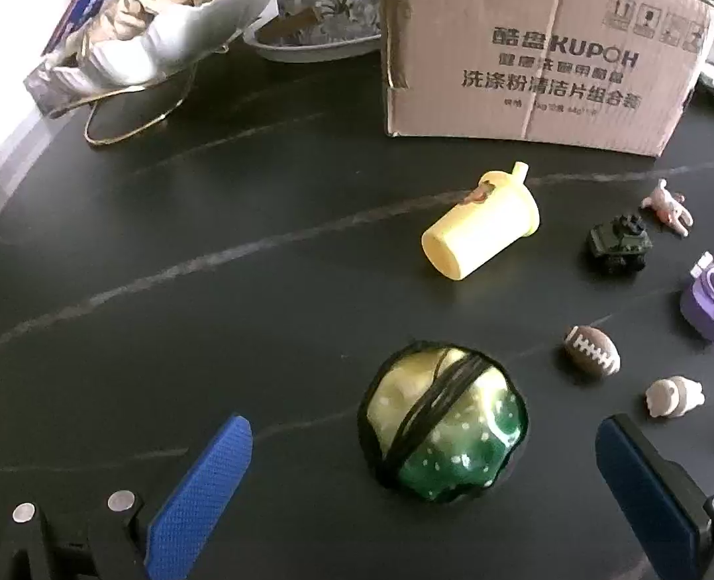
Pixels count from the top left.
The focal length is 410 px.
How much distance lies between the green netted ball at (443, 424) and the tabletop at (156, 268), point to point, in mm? 207
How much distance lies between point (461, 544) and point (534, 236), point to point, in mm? 176
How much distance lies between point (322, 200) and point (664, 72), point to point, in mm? 260
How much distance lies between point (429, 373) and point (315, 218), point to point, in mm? 149
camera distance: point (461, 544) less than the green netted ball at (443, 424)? no
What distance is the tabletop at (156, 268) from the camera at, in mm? 243
